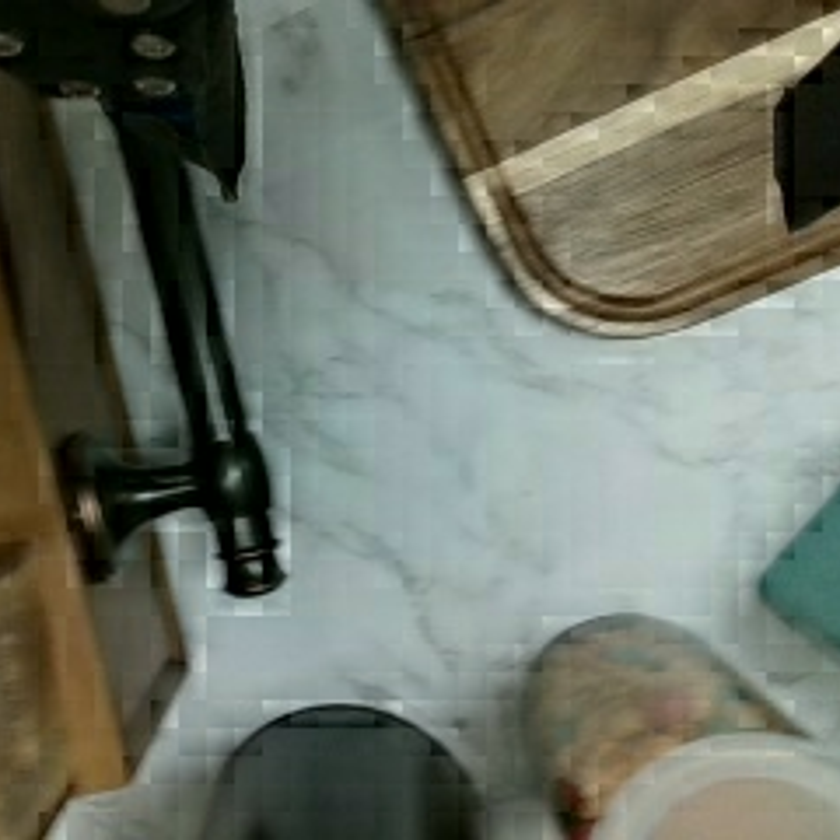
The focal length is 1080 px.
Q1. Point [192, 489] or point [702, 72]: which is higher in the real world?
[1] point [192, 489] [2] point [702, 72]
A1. [1]

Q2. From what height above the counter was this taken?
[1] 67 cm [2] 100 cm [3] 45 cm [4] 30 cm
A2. [3]

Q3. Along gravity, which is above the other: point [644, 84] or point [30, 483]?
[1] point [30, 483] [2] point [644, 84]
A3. [1]

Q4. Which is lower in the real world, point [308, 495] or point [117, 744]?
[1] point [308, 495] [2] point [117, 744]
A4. [1]

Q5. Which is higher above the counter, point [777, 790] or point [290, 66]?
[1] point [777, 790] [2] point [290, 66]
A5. [1]

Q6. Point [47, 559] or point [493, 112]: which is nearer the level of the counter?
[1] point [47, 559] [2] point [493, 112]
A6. [2]

